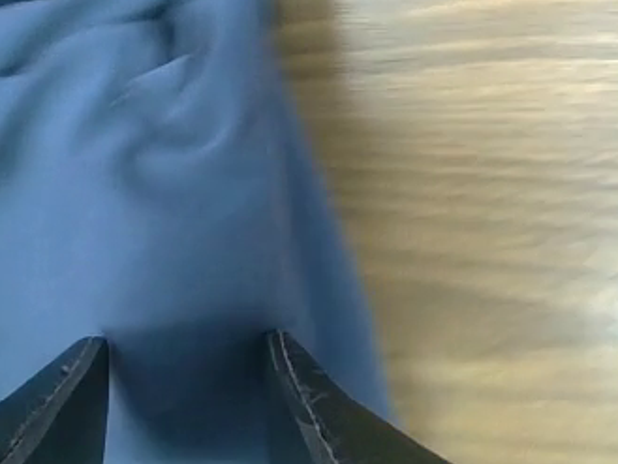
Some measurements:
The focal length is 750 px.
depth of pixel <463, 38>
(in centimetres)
About 15.4cm.
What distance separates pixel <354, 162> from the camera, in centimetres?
About 16.6cm.
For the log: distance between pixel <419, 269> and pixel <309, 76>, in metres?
About 0.049m.
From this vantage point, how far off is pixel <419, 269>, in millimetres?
About 170mm.
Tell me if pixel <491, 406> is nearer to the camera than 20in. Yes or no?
Yes.
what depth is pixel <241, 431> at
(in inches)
About 6.6in.
